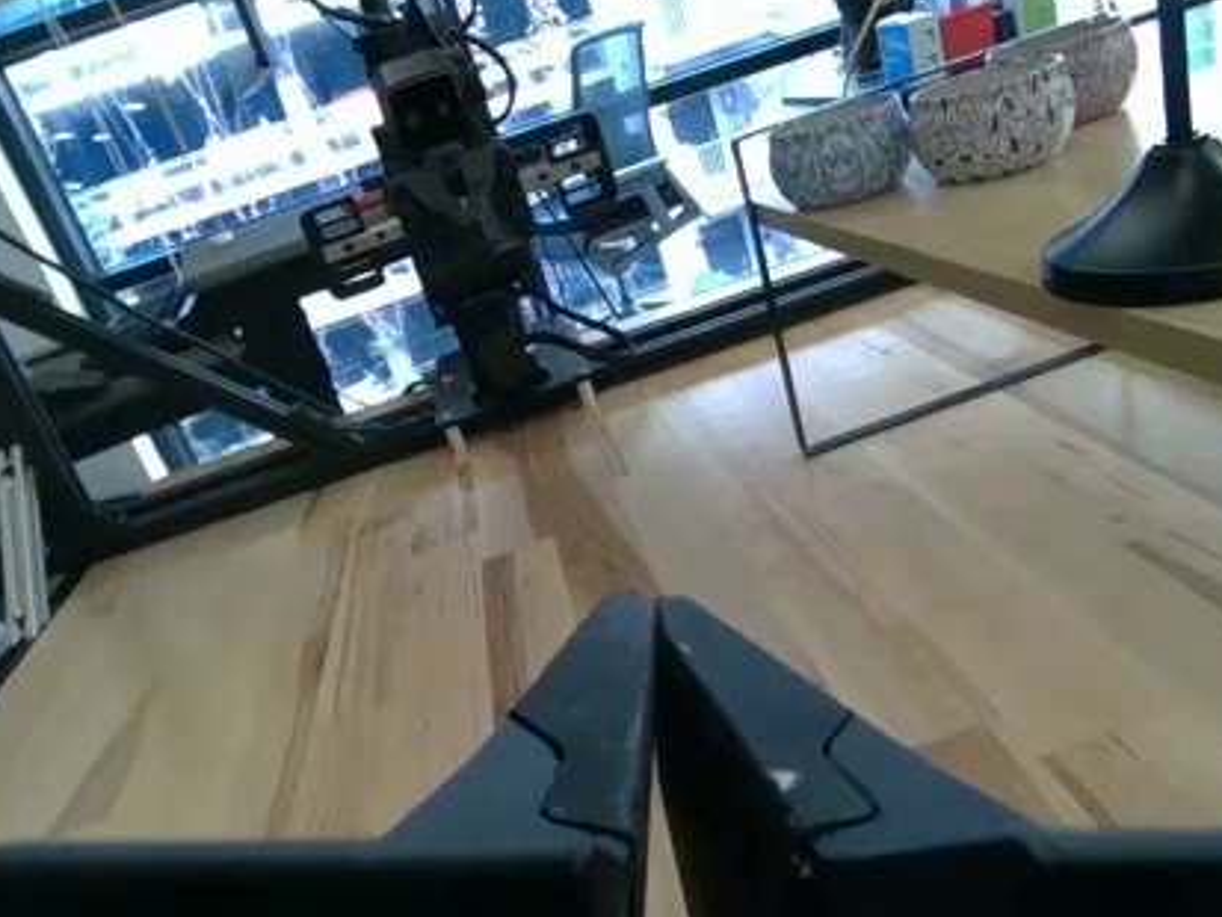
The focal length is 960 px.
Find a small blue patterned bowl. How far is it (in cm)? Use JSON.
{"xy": [838, 149], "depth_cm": 42.5}
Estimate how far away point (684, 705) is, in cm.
8.5
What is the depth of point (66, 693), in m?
0.57
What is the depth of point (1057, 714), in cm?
32.2
